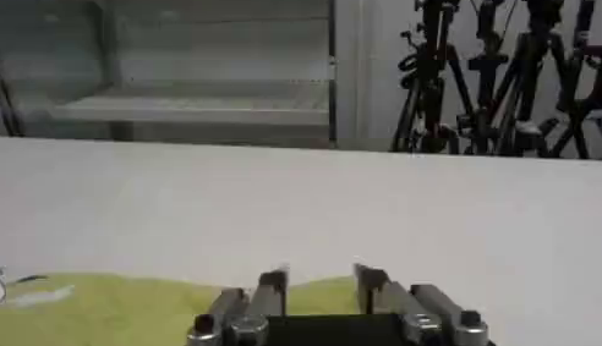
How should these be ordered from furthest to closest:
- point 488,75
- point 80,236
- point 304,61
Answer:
point 304,61 > point 488,75 > point 80,236

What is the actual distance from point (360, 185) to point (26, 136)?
1151 mm

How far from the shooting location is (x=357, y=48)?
1.44 metres

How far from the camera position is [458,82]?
44.82 inches

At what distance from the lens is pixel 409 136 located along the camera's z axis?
114.1cm

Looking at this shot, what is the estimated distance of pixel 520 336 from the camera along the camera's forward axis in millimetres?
276

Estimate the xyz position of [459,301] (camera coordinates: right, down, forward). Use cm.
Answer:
(12.7, 10.3, 31.4)

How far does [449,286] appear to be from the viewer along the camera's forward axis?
0.33 m

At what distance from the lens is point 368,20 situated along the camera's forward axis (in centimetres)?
144.5

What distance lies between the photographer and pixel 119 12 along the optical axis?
1506 millimetres

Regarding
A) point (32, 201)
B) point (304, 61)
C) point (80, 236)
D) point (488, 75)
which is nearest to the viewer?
point (80, 236)

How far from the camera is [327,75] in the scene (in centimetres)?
140.5

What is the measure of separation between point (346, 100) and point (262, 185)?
0.96 m

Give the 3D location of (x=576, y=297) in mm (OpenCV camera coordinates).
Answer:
(221, 100, 310)

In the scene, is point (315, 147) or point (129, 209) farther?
point (315, 147)

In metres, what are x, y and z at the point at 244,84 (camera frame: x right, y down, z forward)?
(-0.195, -0.302, 1.423)

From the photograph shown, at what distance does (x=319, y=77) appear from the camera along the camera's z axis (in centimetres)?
141.6

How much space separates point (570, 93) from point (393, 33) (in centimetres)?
60.0

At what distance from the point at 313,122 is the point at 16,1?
92.1cm

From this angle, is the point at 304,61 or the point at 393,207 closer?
the point at 393,207

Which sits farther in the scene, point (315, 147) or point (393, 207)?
point (315, 147)

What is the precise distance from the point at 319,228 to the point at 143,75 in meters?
1.36

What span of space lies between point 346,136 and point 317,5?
0.45 metres
